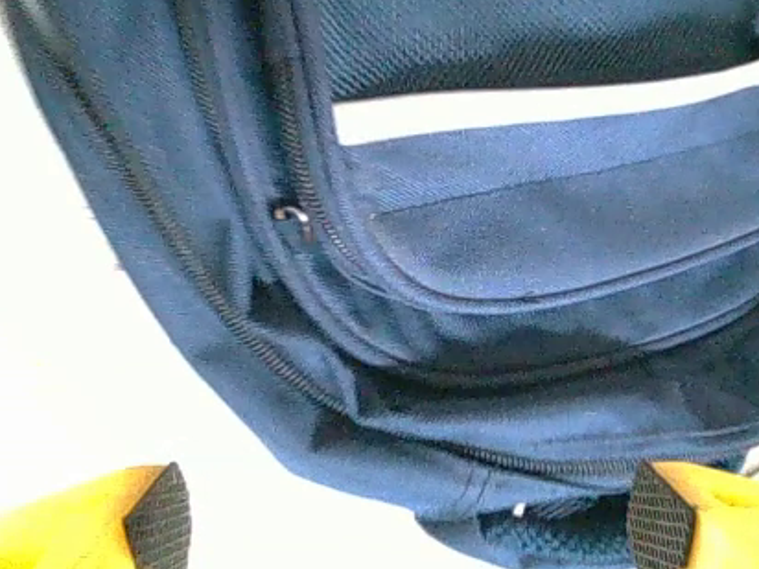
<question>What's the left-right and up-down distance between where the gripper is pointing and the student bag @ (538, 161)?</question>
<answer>Right 3.6cm and up 0.5cm.</answer>
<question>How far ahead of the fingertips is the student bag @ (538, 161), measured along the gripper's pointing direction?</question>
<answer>Roughly 11.5cm.</answer>
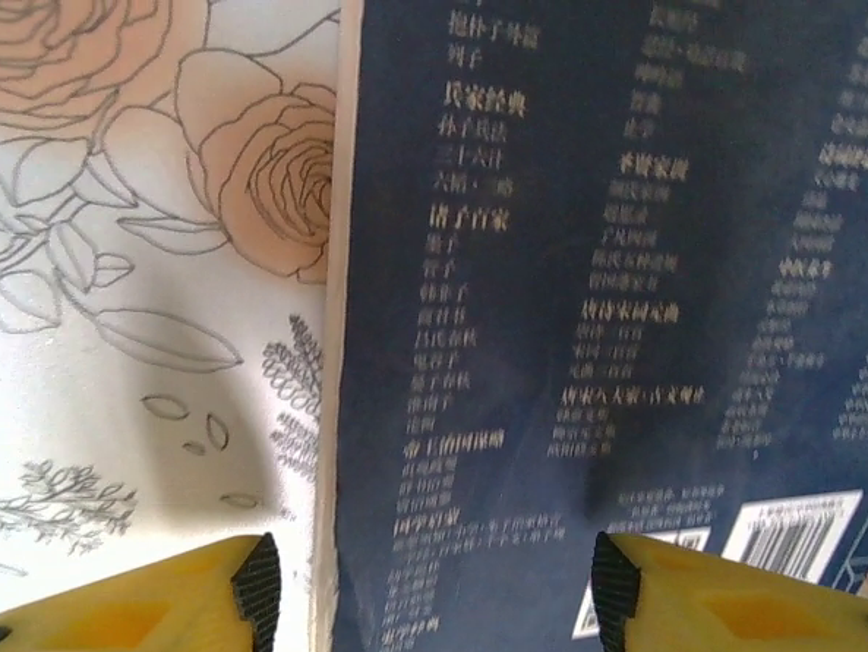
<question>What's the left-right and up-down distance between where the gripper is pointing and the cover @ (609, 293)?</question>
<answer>Right 2.5cm and up 4.3cm.</answer>
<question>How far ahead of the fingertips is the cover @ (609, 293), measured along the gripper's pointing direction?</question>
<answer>Roughly 1.0cm.</answer>
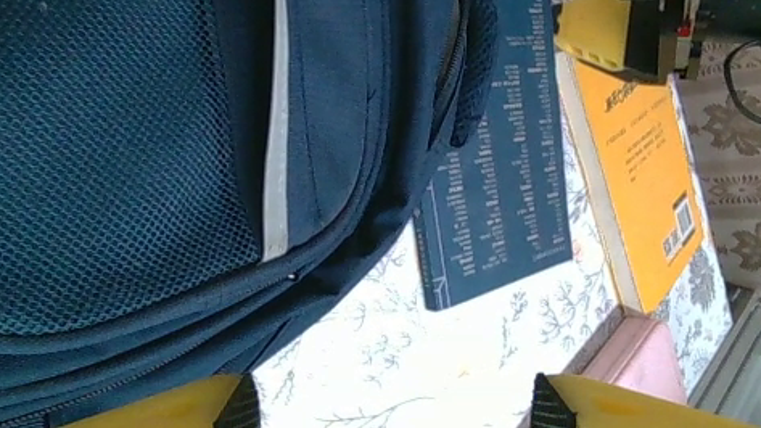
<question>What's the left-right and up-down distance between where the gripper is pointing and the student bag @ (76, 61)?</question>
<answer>Left 8.3cm and up 2.7cm.</answer>
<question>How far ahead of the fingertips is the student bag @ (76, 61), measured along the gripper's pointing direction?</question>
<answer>Roughly 9.1cm.</answer>
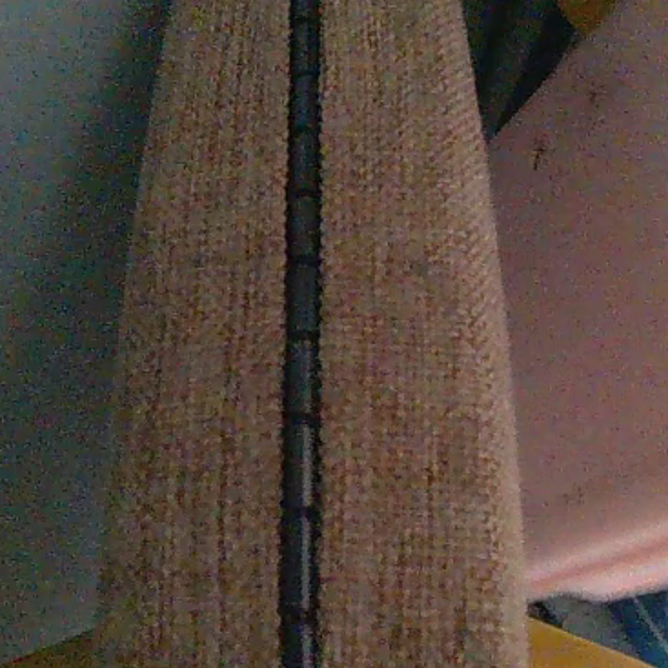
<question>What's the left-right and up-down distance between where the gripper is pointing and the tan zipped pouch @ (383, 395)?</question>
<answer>Right 0.6cm and up 4.4cm.</answer>
